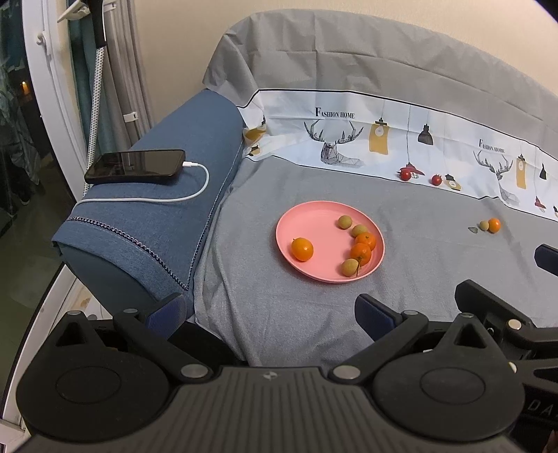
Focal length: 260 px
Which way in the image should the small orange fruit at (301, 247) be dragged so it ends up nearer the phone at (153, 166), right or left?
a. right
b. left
b.
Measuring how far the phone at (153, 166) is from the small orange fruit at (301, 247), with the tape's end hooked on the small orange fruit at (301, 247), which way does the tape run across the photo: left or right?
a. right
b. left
b.
